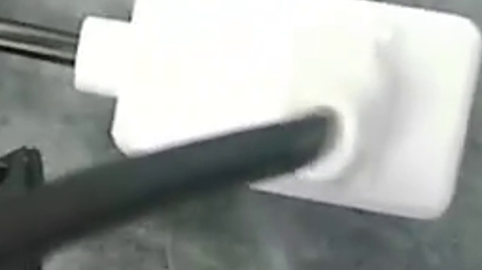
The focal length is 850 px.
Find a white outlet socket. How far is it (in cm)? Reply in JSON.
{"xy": [299, 85], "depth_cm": 11.7}
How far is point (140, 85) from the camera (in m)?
0.123
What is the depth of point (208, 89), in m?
0.120
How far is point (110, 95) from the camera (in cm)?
12.8
